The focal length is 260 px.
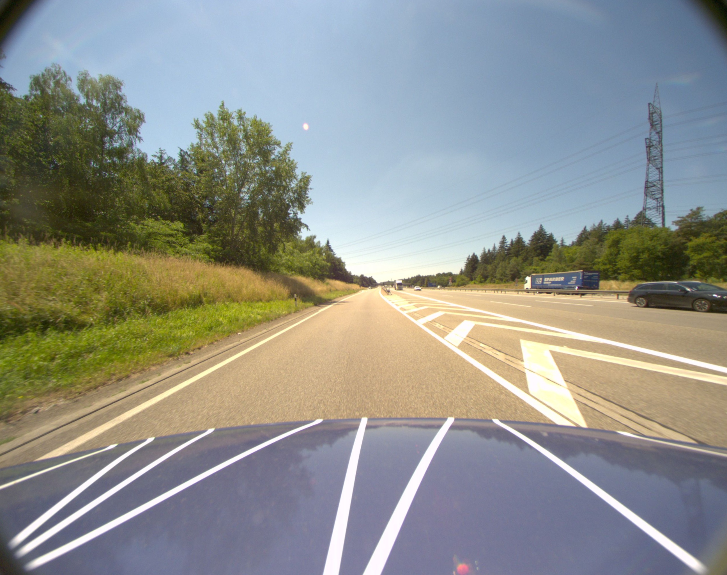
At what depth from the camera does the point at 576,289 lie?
41980 mm

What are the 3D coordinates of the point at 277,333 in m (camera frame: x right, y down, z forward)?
(-3.24, 1.61, 9.46)

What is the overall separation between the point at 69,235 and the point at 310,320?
64.3 ft

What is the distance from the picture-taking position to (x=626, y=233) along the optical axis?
68976 millimetres

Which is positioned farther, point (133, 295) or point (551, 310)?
point (551, 310)

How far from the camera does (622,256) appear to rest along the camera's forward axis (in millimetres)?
65799

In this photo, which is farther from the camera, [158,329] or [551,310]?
[551,310]

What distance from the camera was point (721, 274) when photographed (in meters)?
48.4

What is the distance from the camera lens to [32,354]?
14.8ft

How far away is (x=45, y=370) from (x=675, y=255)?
9414cm

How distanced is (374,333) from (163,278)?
27.3ft

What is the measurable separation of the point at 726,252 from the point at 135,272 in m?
93.0

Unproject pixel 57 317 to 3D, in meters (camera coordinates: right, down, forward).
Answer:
(-6.46, 0.57, 5.37)

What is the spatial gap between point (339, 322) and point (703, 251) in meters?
73.0

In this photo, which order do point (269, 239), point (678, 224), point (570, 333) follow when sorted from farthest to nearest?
point (678, 224), point (269, 239), point (570, 333)

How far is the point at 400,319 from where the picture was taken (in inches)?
539

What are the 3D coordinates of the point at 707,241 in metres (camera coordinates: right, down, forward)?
(62.27, -8.89, 46.45)

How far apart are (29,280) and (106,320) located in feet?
5.96

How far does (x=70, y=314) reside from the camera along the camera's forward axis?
18.8 feet

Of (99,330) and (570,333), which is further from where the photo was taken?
(570,333)

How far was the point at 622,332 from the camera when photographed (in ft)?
28.7

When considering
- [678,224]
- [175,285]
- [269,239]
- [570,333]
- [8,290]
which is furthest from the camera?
[678,224]

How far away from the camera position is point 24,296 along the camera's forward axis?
5343 millimetres
